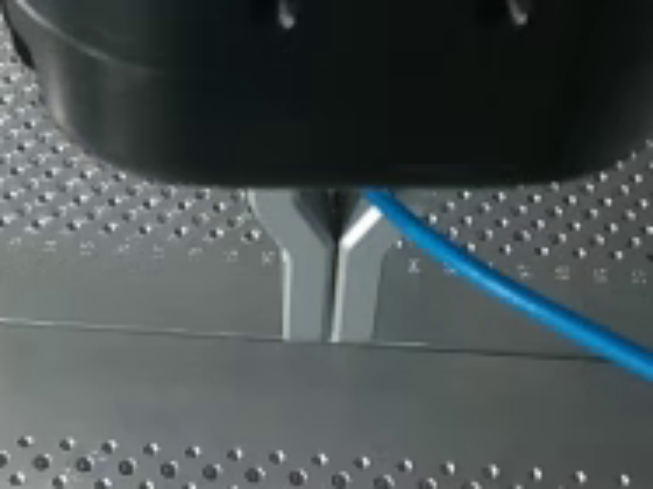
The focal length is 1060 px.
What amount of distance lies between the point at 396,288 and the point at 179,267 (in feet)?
0.383

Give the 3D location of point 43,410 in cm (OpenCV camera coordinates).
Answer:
(-13.6, 8.0, 50.2)

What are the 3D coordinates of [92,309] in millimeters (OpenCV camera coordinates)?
(-122, 34, 545)

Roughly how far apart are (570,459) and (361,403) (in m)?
0.101

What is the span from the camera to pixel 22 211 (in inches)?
23.17

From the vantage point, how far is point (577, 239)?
0.602 metres

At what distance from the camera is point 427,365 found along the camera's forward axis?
53.7 cm

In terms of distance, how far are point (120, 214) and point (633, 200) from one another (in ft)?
0.960

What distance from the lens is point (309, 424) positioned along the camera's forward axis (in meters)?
0.509

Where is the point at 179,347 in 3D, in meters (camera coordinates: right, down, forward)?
(-0.074, 0.052, 0.533)

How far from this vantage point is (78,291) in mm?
552

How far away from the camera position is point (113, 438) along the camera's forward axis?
49.5 centimetres

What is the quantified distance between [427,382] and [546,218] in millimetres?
137

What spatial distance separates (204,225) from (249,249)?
31 millimetres

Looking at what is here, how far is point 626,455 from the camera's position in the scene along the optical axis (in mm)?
511

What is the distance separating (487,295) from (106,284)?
20.2 cm

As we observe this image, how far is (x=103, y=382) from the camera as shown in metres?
0.516

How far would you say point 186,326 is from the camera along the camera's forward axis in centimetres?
54.1
